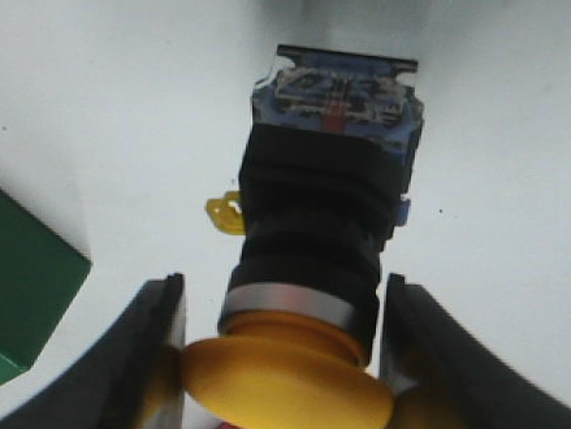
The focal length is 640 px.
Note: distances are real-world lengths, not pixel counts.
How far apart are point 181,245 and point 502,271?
0.328ft

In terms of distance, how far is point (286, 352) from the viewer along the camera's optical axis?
0.313 ft

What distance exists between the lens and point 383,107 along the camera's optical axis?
12.3 centimetres

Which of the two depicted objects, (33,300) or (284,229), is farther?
(33,300)

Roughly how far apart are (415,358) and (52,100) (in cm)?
13.6

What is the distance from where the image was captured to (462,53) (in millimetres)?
149

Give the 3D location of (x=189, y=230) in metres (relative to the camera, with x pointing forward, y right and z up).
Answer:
(0.206, -0.031, -0.005)

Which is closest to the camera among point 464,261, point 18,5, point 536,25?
point 536,25

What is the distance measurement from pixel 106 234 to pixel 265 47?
0.093 m

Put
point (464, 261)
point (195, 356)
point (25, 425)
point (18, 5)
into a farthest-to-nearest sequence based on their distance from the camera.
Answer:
point (464, 261) → point (18, 5) → point (195, 356) → point (25, 425)

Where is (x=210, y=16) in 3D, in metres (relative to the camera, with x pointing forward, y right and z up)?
(0.156, -0.019, 0.049)

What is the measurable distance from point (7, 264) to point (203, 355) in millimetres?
137

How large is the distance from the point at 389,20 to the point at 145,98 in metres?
0.070

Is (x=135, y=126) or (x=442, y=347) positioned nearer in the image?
(x=442, y=347)

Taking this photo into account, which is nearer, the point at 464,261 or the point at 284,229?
the point at 284,229

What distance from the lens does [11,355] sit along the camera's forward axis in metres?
0.201

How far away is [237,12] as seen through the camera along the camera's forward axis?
153 mm

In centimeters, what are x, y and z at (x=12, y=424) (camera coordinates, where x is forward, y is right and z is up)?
(7.2, -3.0, -2.3)

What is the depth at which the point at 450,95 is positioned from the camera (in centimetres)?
15.6

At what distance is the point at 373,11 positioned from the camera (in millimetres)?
147

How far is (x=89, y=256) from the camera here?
0.225 metres

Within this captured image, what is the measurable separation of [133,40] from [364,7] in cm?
6.1

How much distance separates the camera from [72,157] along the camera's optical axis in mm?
195
